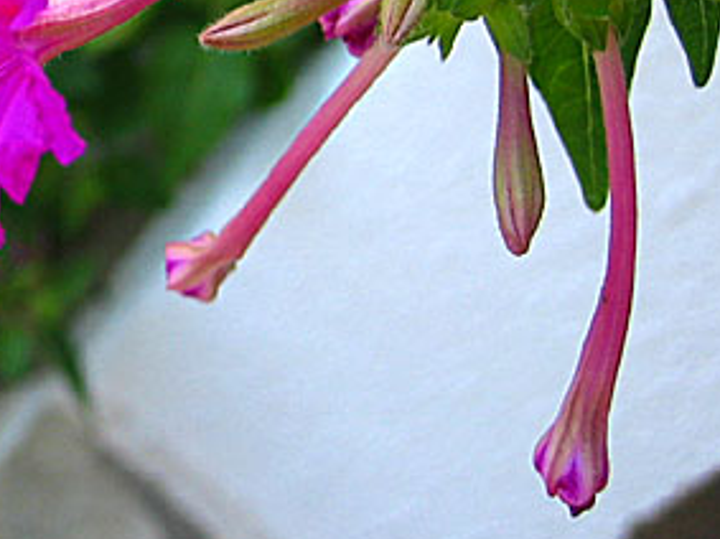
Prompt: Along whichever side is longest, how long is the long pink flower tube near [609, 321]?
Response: 1.5 in

